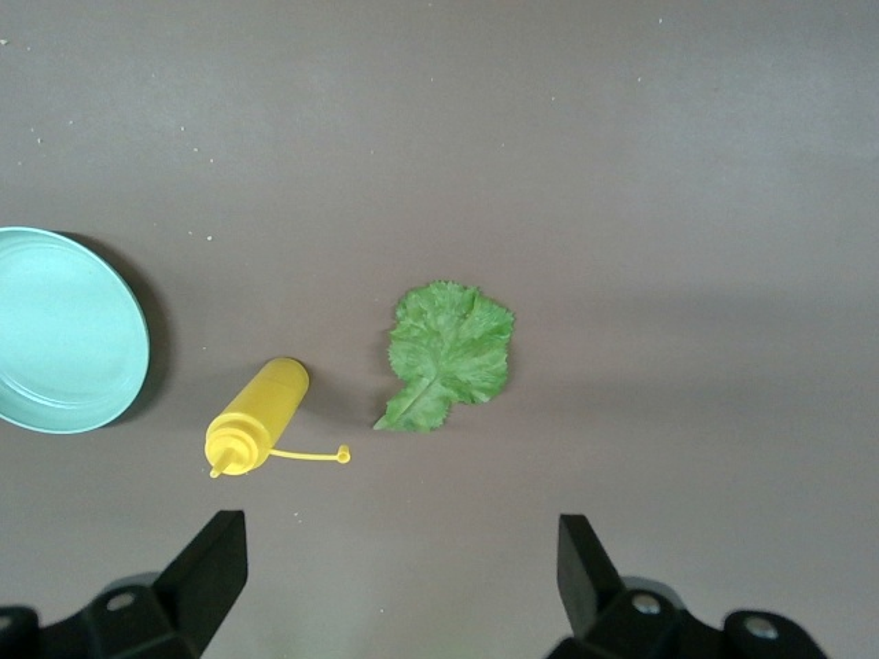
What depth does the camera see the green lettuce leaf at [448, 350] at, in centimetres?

49.7 centimetres

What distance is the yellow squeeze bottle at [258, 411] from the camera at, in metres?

0.402 metres

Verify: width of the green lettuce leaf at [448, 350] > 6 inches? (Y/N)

N

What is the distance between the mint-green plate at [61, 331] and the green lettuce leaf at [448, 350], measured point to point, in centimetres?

37.5 centimetres

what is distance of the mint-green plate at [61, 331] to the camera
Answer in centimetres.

50.9 centimetres

